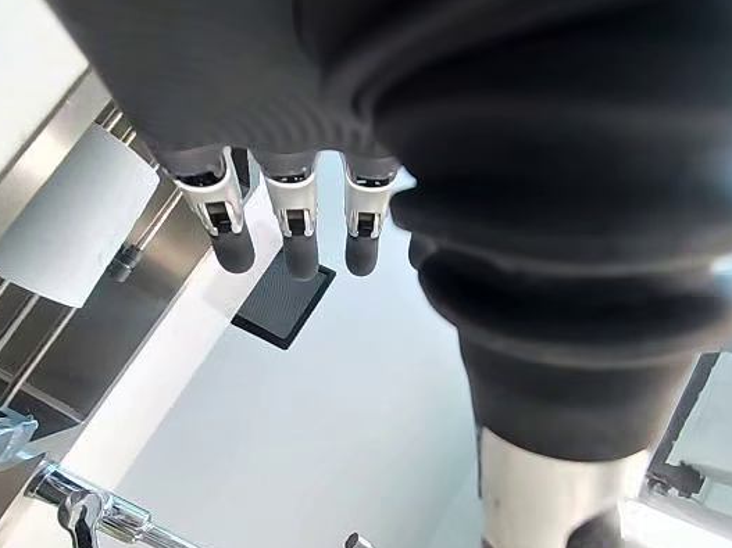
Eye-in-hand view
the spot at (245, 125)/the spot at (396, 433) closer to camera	The spot at (245, 125).
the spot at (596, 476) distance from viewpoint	0.059 m.
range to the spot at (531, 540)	0.064 m.
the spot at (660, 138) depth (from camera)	0.052 m.
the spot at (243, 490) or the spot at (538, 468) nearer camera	The spot at (538, 468).
